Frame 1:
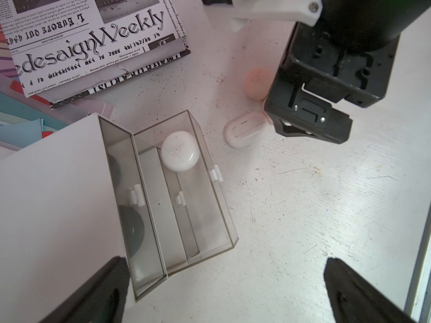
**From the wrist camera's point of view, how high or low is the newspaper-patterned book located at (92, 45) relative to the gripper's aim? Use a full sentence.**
The vertical component of the newspaper-patterned book located at (92, 45)'s offset from the gripper axis, in the wrist image, is 10.5cm up.

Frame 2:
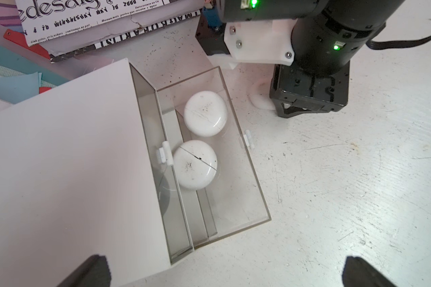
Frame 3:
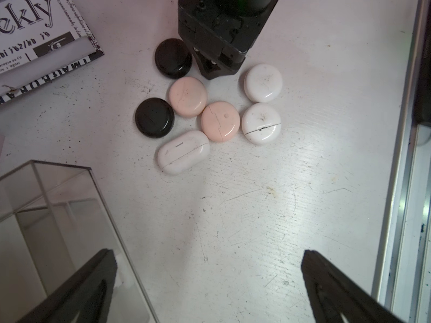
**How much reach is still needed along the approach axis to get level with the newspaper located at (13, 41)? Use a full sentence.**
The newspaper located at (13, 41) lies ahead of the gripper tips, along the gripper axis, by 17.1cm.

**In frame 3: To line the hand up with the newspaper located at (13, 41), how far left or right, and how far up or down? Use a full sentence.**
To line the gripper up with the newspaper located at (13, 41), it should move 22.6cm left and 10.6cm up.

